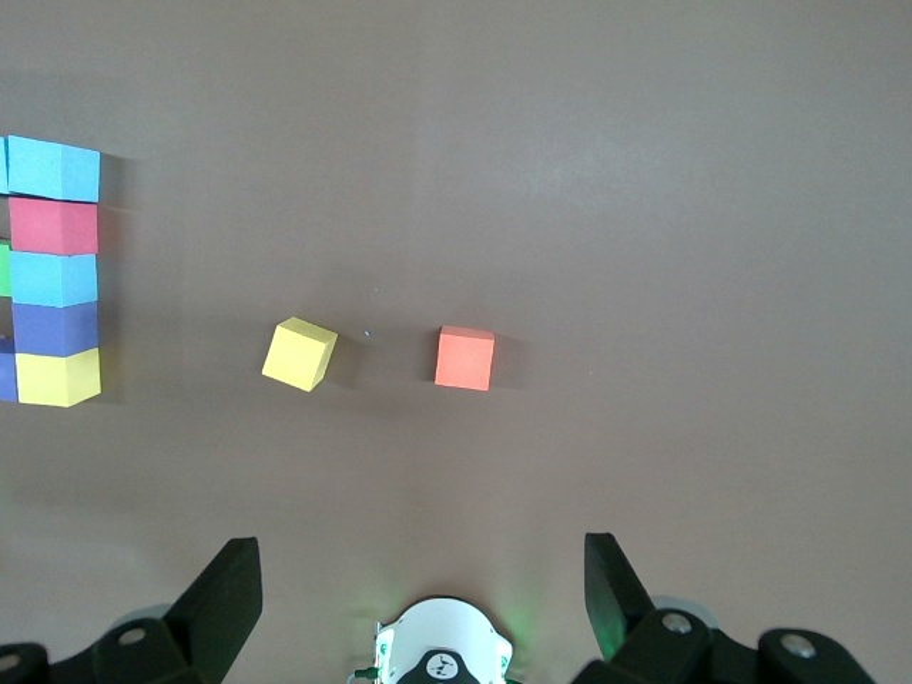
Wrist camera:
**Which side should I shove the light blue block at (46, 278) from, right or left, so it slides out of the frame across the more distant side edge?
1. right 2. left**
2

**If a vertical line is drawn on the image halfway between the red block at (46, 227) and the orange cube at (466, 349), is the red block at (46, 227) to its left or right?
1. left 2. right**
1

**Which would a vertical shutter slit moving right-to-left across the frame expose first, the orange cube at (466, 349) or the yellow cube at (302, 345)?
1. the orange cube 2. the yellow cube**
1

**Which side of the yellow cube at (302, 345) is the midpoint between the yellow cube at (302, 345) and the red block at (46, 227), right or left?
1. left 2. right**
1

